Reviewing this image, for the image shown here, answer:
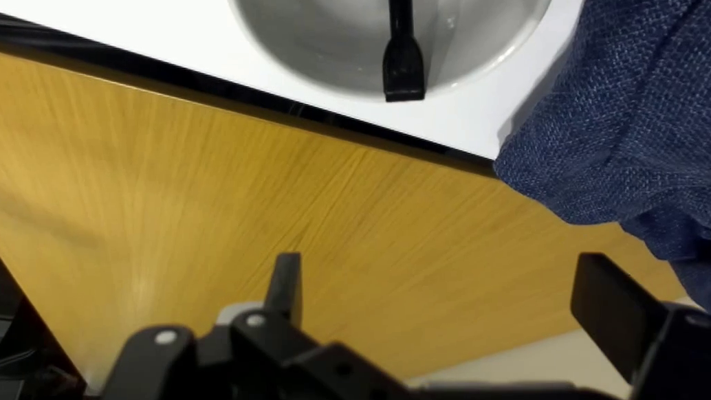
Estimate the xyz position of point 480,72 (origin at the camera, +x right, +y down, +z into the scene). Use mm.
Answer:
(54, -55, 222)

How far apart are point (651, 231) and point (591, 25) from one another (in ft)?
0.889

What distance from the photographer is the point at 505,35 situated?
8.27 inches

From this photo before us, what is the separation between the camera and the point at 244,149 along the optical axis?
17.36 inches

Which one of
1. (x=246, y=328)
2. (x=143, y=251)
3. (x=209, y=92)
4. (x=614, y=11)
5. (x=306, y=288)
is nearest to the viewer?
(x=246, y=328)

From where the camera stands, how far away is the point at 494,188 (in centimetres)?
48.4

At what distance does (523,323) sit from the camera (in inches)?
34.35

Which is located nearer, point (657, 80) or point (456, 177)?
point (657, 80)

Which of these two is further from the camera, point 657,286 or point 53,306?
point 53,306

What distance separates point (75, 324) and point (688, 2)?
3.672ft

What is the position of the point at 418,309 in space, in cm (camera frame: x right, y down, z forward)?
(10.4, 18.3, 83.6)

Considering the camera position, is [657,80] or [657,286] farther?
[657,286]

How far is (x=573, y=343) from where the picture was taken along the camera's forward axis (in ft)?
2.904

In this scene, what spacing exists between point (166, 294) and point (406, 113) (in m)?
0.587

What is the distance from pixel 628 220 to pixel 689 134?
212 mm

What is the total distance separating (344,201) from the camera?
518mm

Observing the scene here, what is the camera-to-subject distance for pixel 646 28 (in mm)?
261

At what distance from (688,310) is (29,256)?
0.778 m

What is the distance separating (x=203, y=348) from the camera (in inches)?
4.38

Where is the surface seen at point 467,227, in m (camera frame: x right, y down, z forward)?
(0.123, 0.030, 0.559)

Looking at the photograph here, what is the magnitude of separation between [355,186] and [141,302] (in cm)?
55.6

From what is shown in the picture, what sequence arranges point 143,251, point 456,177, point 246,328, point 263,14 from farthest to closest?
1. point 143,251
2. point 456,177
3. point 263,14
4. point 246,328

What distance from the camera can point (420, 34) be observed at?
24.9 centimetres
